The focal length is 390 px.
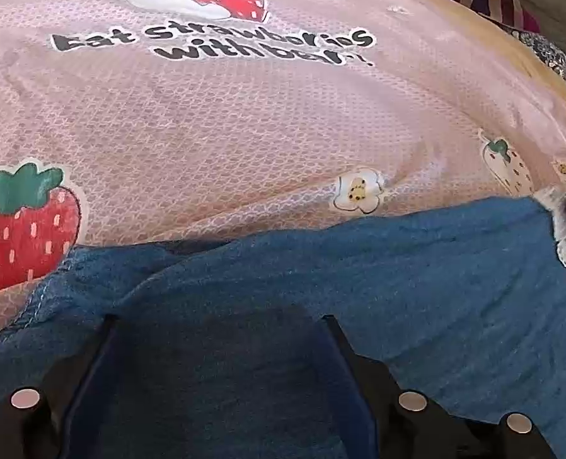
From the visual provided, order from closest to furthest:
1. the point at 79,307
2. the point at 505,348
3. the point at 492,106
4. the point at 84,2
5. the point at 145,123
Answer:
the point at 79,307 → the point at 505,348 → the point at 145,123 → the point at 84,2 → the point at 492,106

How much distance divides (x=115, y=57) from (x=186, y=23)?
73mm

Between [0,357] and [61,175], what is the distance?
8.2cm

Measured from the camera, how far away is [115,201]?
142mm

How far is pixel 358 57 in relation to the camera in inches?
11.51

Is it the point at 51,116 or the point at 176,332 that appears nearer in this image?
the point at 176,332

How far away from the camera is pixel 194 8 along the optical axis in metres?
0.27

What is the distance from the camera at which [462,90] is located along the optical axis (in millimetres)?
311

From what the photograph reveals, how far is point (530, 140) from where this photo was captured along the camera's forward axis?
0.31 m

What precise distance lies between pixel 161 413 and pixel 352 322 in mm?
69

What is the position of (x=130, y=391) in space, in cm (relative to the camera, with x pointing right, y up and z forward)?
(-4.1, -4.6, 9.5)

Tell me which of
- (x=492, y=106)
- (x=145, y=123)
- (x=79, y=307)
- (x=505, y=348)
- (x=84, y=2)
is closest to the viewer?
(x=79, y=307)

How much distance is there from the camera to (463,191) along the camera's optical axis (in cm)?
21.1

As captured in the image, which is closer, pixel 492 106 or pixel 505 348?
pixel 505 348

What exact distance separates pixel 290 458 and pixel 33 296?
0.10 metres

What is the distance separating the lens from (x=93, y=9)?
0.23 m

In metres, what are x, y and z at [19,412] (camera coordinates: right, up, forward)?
(-0.051, -0.037, 0.058)

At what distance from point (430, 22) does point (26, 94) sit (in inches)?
18.09

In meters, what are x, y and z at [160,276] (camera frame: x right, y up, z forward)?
(-0.038, -0.015, 0.117)

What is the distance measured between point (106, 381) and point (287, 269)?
0.07 meters

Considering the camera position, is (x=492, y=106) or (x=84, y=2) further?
(x=492, y=106)

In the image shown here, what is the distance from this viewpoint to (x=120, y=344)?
97 millimetres

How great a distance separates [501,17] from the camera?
2.695ft
